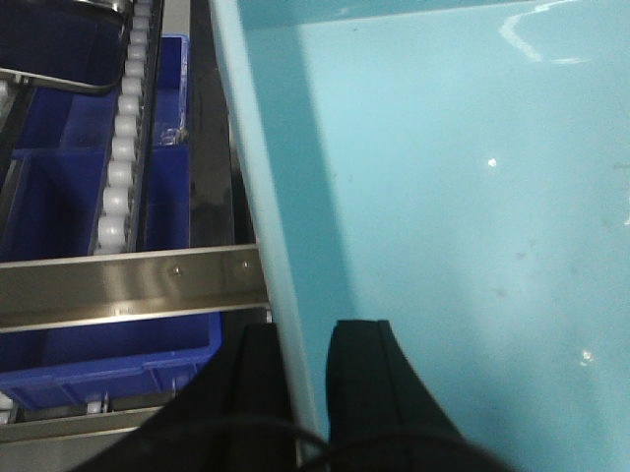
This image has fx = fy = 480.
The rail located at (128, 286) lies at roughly 403 mm from the camera.
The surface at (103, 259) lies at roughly 388 mm from the camera.
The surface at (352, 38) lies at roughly 224 mm from the camera.
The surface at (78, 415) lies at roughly 804 mm from the camera.
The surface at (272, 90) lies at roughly 218 mm from the camera.
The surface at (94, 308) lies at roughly 411 mm from the camera.
